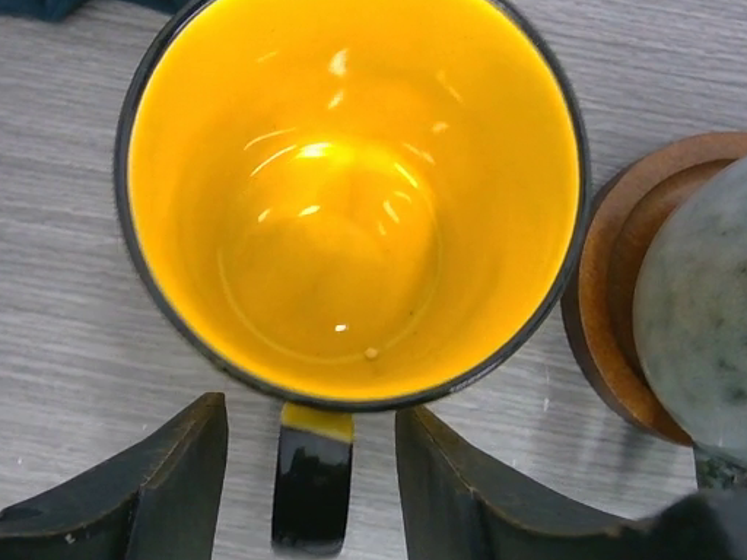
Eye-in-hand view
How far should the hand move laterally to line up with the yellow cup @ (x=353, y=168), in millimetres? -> Approximately 11 millimetres right.
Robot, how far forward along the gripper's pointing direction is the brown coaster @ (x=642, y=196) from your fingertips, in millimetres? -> The brown coaster @ (x=642, y=196): 77 millimetres.
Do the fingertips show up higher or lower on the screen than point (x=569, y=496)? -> The fingertips are higher in the image.
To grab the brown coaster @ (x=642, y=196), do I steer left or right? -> That's right.
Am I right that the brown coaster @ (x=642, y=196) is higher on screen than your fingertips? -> Yes.
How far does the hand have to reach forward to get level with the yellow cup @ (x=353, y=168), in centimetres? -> The yellow cup @ (x=353, y=168) is 4.7 centimetres ahead.
